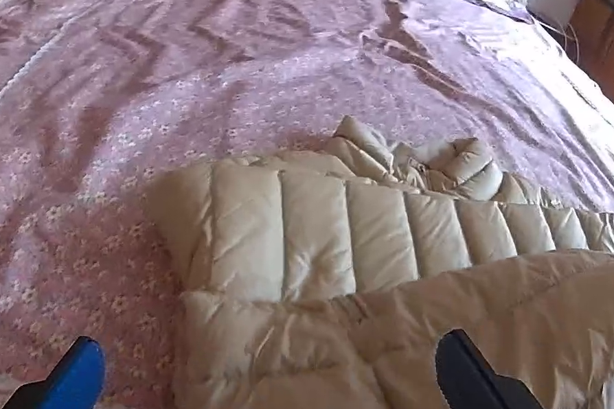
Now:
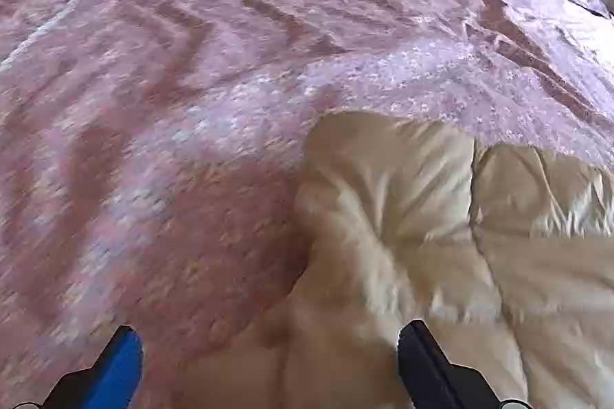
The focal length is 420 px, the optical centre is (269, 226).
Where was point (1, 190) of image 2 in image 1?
[38, 139]
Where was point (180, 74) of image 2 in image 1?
[143, 76]
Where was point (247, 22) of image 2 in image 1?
[190, 43]
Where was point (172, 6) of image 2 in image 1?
[137, 32]
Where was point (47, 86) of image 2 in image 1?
[55, 85]
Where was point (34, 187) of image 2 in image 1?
[58, 137]
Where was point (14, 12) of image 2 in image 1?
[18, 34]
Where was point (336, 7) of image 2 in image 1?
[257, 30]
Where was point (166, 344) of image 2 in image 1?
[134, 203]
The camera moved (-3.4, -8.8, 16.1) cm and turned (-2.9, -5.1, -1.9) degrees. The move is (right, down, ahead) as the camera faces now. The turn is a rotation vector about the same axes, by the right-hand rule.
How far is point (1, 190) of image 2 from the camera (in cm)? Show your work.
Match in image 1: (38, 139)
Lens distortion: too large to triangulate
Depth by eye ≈ 20.7 cm
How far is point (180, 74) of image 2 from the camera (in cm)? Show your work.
Match in image 1: (143, 76)
Lens distortion: too large to triangulate
Depth by eye ≈ 30.3 cm
